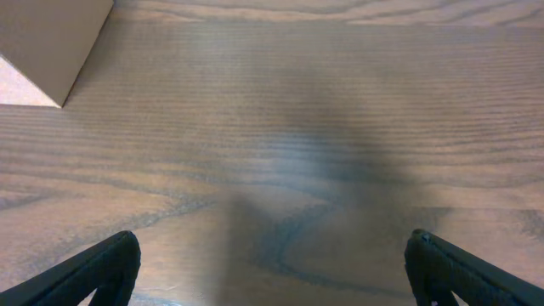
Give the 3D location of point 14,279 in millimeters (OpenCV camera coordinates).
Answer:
(-152, 76, 163)

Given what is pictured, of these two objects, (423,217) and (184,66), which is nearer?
(423,217)

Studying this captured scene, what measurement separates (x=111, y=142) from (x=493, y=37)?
0.34 metres

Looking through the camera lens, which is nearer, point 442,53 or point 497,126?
point 497,126

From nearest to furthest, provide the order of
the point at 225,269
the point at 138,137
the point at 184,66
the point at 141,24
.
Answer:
the point at 225,269 < the point at 138,137 < the point at 184,66 < the point at 141,24

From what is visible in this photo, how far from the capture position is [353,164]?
197 mm

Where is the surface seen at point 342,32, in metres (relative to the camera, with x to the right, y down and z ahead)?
(0.068, -0.112, 0.259)

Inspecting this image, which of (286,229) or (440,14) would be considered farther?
(440,14)

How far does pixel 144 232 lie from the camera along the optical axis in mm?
175

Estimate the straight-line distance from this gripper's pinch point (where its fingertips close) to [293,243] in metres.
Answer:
0.08

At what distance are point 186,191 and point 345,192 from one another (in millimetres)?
108

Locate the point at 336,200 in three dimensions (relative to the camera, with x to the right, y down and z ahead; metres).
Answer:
(0.045, 0.032, 0.185)

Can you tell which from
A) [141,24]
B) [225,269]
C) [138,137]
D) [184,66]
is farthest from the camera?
[141,24]

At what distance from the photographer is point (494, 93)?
225 millimetres

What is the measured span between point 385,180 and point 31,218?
0.24 meters

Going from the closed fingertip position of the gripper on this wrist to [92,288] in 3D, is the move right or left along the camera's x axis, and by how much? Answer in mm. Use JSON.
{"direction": "left", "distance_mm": 47}

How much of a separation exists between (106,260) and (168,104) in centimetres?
16.2

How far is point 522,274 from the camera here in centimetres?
16.3

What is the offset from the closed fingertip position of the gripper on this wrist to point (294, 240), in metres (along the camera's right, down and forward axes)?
(0.016, 0.021, 0.078)

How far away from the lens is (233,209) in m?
0.18

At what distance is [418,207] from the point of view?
182mm

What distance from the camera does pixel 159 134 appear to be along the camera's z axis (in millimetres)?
208

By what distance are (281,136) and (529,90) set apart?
21.0cm

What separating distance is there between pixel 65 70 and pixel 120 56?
45mm

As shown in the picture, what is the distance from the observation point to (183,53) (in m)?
0.25

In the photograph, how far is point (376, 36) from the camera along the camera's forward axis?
0.26m

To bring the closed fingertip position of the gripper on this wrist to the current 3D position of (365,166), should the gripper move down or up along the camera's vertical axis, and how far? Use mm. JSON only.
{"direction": "up", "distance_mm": 25}
